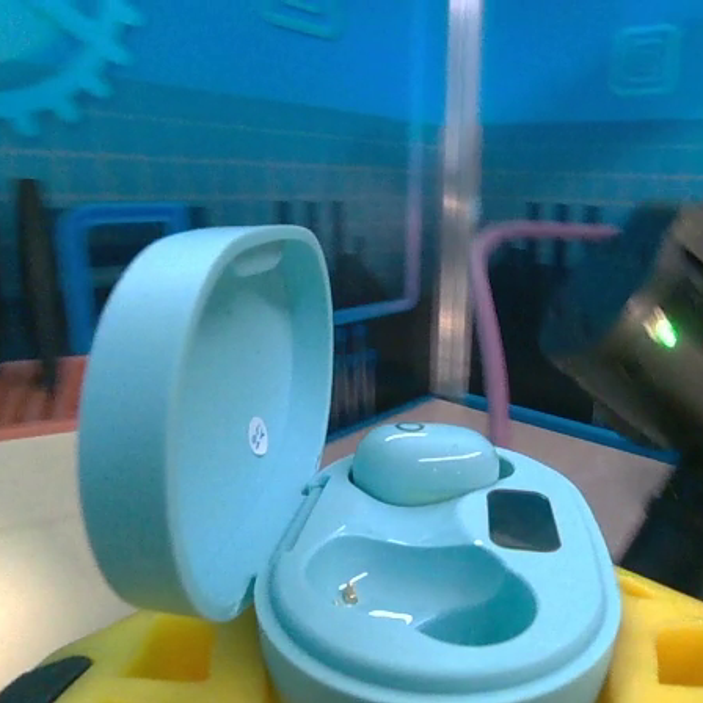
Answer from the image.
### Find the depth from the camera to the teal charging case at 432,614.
6.7 centimetres.

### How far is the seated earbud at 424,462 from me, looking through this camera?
8.2 centimetres.

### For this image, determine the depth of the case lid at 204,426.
6.7 centimetres.

